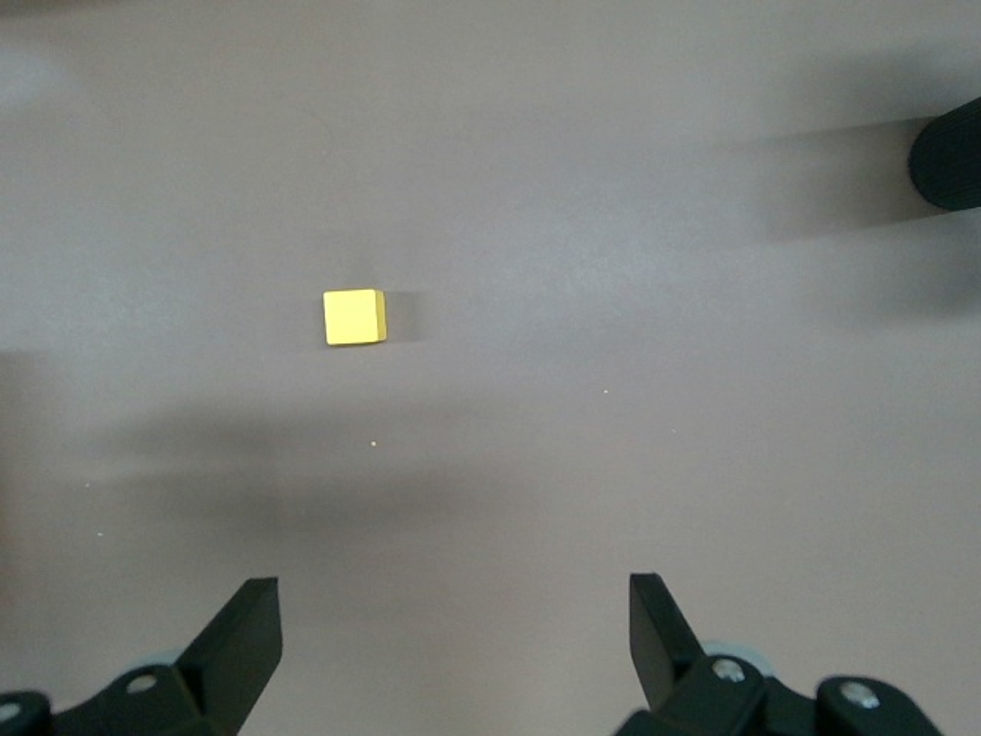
> Please work out how wide the yellow block is. Use m.
About 0.056 m.
